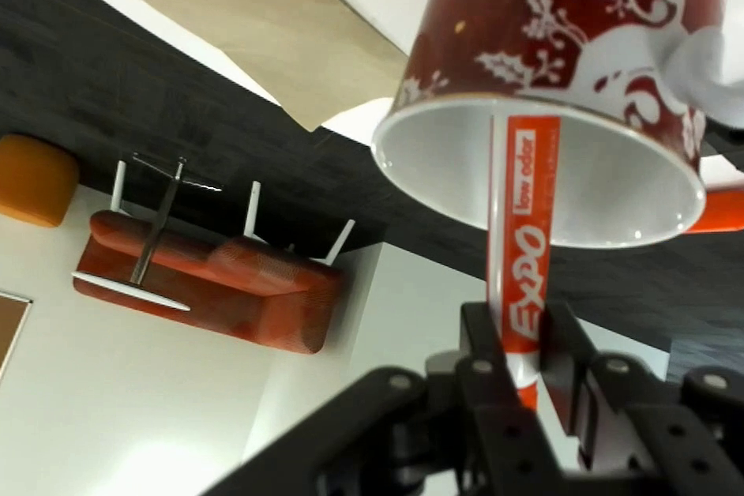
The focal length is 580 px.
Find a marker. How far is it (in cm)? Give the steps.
Location: (523, 250)
Endpoints: (488, 259), (548, 262)
Apparent size = √((548 - 488)² + (262 - 259)²) = 60 px
Physical size ≈ 1.7 cm
Depth = focal length · physical size / apparent size = 580 · 1.7 / 60 = 16.4 cm
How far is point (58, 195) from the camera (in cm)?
485.5
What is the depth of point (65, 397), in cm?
516.0
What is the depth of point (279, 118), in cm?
272.9
